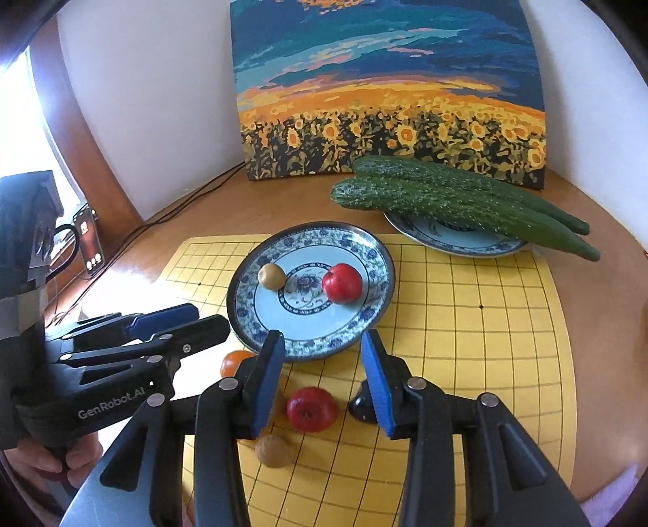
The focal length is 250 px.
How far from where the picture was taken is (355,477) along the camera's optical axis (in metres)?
0.114

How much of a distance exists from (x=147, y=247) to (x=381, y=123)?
440 millimetres

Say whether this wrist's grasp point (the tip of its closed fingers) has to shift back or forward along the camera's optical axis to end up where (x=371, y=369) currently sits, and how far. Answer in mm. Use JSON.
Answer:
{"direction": "back", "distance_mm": 33}

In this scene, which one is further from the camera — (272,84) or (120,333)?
(272,84)

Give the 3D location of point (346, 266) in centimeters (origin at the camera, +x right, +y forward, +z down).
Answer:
(1.7, 18.6, -0.4)

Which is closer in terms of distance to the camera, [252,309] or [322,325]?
[322,325]

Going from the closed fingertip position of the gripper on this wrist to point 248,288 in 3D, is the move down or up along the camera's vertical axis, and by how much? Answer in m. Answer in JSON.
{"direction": "up", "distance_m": 0.021}

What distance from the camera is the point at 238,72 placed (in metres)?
0.309

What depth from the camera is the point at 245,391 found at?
73 mm

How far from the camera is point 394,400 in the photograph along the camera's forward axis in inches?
2.78

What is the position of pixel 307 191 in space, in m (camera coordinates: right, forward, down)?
(-0.024, 0.344, -0.115)

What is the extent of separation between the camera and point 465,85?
0.221 m

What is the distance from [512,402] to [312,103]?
16.39 inches

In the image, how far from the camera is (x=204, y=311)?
231 mm

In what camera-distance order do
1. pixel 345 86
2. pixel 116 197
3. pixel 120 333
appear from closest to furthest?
pixel 120 333, pixel 345 86, pixel 116 197

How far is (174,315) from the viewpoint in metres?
0.155

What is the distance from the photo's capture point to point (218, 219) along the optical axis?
1.168 feet

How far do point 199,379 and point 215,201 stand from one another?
32.6 cm

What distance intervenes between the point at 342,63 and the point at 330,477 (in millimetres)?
449

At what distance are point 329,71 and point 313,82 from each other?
0.029 m

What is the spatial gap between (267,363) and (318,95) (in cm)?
36.2

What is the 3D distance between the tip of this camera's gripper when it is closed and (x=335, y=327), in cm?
5.6

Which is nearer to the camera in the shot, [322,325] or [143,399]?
[143,399]

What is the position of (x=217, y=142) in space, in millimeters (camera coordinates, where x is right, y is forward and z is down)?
(-222, 432, -268)

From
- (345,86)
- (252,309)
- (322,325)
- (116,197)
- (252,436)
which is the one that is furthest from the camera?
(116,197)

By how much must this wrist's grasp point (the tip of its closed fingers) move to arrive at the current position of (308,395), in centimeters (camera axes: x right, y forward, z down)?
(-1.0, 0.3, 3.5)

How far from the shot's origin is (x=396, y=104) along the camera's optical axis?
0.272 m
